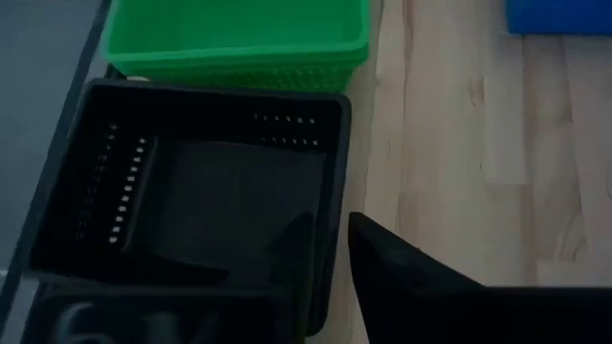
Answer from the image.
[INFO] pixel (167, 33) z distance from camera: 21.7 cm
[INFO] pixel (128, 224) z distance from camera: 20.9 cm
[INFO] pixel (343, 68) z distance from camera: 16.8 cm
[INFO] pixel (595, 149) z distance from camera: 32.8 cm
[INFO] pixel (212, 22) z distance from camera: 24.1 cm
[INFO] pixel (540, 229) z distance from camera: 31.2 cm
